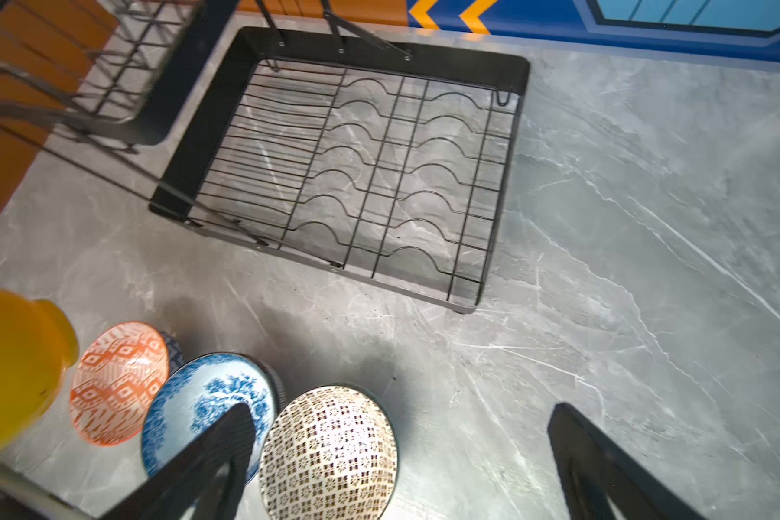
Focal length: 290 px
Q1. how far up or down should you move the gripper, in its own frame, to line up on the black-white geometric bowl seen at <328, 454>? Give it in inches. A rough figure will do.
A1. Down by 7 in.

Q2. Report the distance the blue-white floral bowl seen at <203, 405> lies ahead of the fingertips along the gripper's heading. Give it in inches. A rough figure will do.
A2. 6 in.

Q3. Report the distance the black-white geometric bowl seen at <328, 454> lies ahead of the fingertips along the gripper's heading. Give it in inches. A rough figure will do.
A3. 4 in.

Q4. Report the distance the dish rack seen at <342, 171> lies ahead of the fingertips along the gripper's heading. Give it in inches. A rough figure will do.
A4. 14 in.

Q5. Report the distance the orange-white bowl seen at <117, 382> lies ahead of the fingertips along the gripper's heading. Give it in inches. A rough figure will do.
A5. 7 in.

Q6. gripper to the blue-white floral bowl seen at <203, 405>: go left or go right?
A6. Left.

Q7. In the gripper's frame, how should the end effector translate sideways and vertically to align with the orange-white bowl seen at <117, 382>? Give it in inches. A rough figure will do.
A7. Left by 14 in, down by 8 in.

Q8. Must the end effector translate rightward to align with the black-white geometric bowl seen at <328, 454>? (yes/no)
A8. No.

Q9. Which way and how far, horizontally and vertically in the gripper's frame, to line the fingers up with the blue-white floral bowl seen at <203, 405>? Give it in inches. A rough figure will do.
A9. Left by 8 in, down by 7 in.

